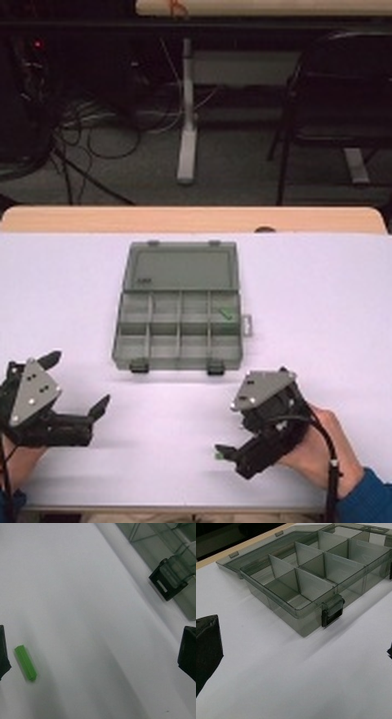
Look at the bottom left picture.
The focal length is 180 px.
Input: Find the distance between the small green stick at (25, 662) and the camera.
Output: Roughly 0.118 metres from the viewpoint.
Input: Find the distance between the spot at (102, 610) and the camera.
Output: Roughly 0.149 metres from the viewpoint.
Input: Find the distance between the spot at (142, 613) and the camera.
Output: Roughly 0.155 metres from the viewpoint.
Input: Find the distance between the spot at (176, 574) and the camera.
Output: Roughly 0.140 metres from the viewpoint.
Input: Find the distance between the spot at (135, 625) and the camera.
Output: Roughly 0.149 metres from the viewpoint.
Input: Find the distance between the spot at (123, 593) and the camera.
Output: Roughly 0.159 metres from the viewpoint.
